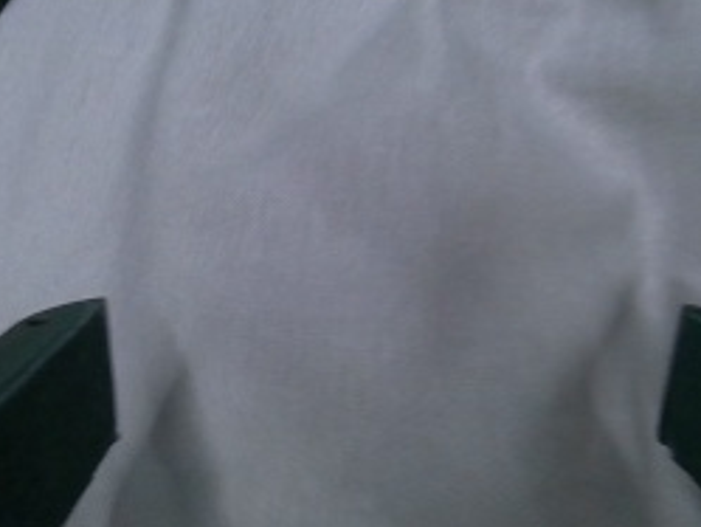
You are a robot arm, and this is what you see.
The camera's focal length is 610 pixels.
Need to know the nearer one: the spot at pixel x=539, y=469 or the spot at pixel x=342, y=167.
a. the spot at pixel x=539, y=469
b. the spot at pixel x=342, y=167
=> a
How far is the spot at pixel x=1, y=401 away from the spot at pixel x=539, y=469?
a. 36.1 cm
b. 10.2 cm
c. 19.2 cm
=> b
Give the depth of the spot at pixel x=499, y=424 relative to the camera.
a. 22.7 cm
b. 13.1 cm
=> b
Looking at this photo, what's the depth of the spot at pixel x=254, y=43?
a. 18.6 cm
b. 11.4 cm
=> a
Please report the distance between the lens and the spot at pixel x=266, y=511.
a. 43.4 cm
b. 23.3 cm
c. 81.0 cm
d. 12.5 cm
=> d
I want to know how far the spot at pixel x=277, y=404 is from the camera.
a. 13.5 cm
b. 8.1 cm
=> a
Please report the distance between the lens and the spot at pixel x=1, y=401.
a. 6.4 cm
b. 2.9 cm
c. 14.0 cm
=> a
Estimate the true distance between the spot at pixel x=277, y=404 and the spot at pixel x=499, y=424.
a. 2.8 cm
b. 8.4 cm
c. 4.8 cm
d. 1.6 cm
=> c
